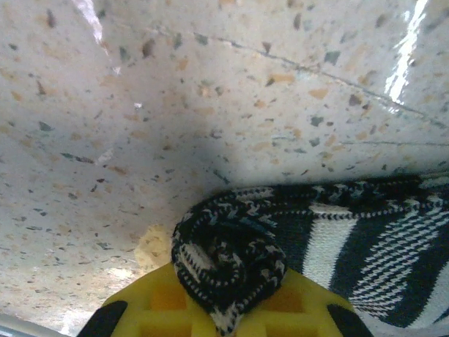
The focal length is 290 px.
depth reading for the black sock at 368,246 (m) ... 0.085
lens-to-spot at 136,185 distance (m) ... 0.075
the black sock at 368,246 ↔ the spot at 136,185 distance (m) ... 0.070
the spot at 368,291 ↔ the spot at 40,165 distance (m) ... 0.115
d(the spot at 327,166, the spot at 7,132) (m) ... 0.074
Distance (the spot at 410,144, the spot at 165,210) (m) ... 0.066
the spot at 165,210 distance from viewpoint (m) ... 0.083
